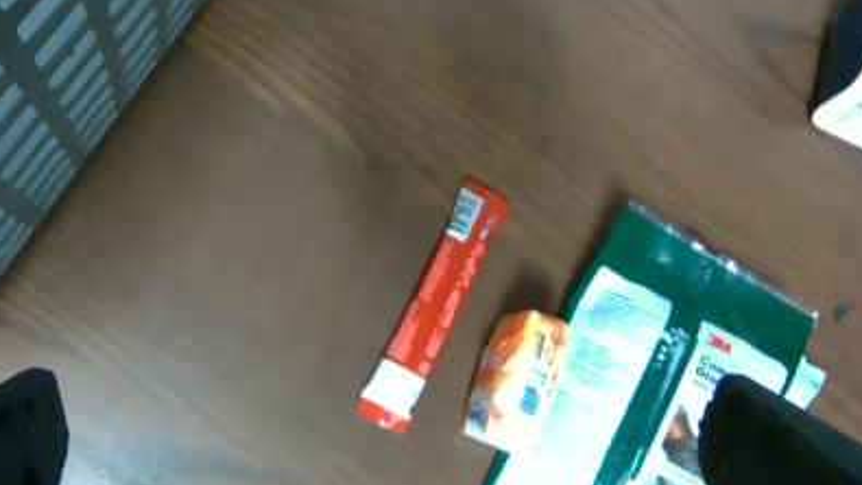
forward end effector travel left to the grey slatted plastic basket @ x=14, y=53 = 14.3 cm
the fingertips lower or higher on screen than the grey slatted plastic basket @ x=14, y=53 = lower
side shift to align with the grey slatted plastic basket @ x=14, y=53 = 11.8 cm left
